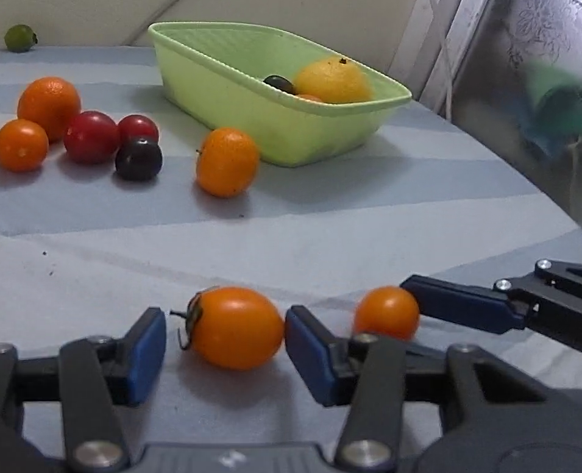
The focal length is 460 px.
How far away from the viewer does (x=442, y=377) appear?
0.095 m

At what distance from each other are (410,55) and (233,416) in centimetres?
65.2

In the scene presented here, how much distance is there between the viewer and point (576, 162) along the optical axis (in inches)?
21.11

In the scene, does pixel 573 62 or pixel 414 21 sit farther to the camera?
pixel 414 21

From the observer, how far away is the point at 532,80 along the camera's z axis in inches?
22.08

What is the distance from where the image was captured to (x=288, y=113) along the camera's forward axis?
25.6 cm

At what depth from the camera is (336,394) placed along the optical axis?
0.105m

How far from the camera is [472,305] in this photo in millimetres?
176

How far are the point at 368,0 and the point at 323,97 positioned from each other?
355mm

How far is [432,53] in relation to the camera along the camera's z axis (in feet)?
2.156

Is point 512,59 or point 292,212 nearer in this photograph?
point 292,212

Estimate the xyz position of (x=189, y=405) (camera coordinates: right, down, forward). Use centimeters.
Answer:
(-3.3, 5.8, 14.5)

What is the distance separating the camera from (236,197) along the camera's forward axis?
251 millimetres

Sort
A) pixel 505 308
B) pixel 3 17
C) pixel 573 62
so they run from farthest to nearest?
pixel 573 62 → pixel 3 17 → pixel 505 308

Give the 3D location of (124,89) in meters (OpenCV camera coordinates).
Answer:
(-0.128, -0.115, 0.324)

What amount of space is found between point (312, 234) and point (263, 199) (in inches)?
1.39

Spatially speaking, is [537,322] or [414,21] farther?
[414,21]

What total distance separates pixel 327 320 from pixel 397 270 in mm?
65

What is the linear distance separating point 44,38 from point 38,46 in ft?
0.035

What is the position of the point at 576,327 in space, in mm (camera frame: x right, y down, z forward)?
(116, 37, 154)

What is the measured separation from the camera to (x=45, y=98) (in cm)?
21.4

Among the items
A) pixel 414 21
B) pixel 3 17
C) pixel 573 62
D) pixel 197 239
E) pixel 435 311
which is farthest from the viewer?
pixel 414 21

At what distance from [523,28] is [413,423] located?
0.602 m
